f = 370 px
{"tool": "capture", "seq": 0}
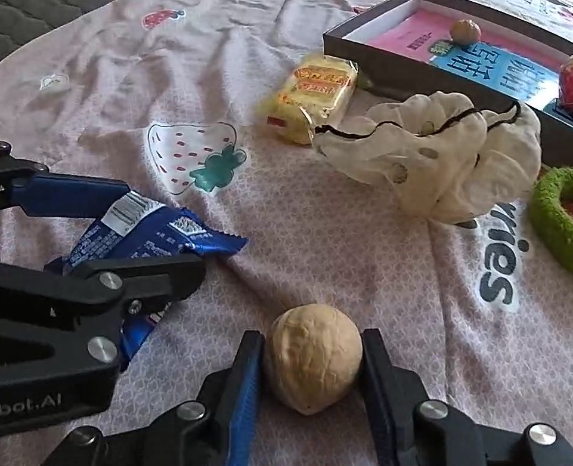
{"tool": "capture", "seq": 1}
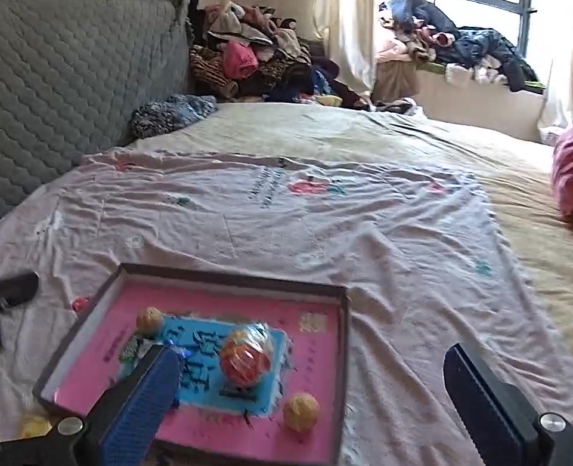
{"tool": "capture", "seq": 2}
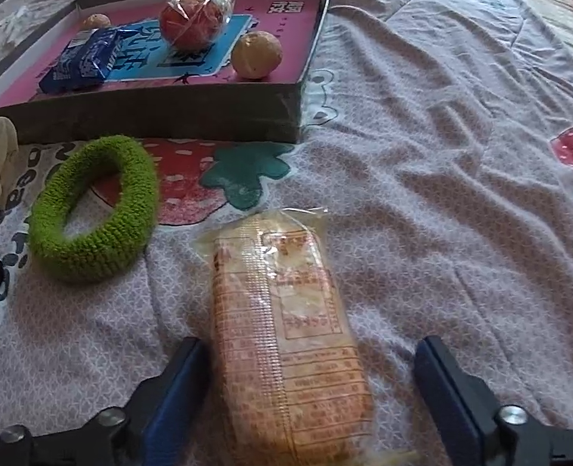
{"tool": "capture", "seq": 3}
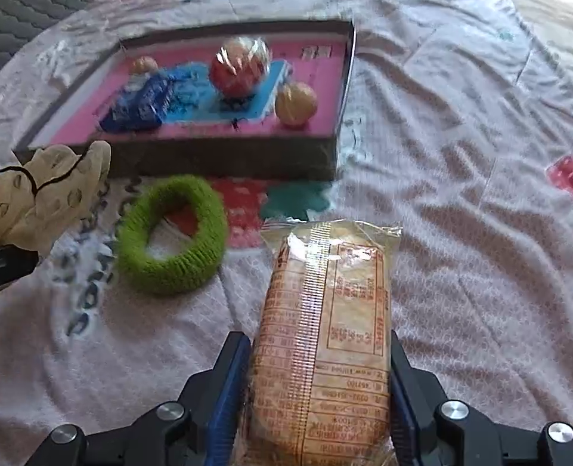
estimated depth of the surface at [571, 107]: 27.8 centimetres.
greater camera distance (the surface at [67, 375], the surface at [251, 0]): The surface at [251, 0].
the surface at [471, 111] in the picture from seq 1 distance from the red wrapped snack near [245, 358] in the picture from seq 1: 274.5 centimetres.
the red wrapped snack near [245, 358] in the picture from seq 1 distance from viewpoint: 31.5 centimetres.
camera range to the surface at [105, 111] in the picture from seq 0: 23.8 centimetres.
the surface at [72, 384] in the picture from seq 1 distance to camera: 32.4 centimetres.
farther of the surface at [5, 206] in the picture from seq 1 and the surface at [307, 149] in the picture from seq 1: The surface at [307, 149] in the picture from seq 1.
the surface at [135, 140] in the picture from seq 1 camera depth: 120.5 centimetres.
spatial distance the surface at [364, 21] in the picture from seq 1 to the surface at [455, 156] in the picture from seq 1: 160.1 centimetres.
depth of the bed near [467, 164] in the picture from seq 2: 17.0 centimetres.
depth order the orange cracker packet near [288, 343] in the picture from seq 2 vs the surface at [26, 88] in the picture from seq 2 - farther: The surface at [26, 88] in the picture from seq 2.
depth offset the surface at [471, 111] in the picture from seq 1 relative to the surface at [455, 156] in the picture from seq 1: 140.1 centimetres.
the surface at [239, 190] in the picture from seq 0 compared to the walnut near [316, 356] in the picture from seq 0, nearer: The walnut near [316, 356] in the picture from seq 0.
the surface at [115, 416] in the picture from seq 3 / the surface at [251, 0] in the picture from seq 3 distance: 57.3 centimetres.
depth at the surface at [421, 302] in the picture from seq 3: 16.9 centimetres.
